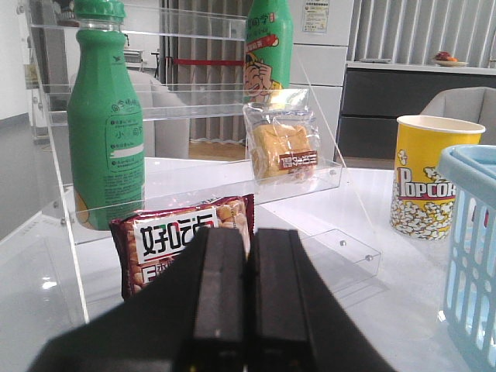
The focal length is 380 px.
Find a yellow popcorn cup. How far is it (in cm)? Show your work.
Location: (426, 173)
Edge pixels: (430, 239), (442, 117)
Size in the image = √((442 - 430)² + (239 - 117)²) = 123 px
Physical size ≈ 19.4 cm
Depth = focal length × physical size / size in the image = 380 × 19.4 / 123 = 59.9 cm
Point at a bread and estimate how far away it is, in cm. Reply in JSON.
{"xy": [283, 147], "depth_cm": 47.4}
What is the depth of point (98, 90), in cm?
32.9
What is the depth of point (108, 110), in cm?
33.0
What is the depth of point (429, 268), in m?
0.515
